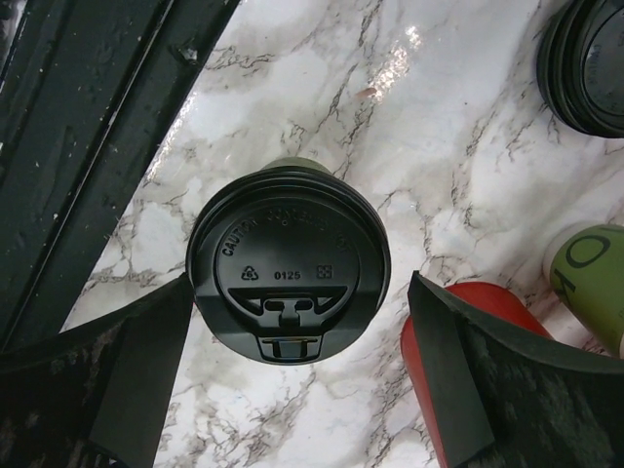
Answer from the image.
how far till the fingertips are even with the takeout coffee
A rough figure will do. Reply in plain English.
The takeout coffee is 1 centimeter ahead.
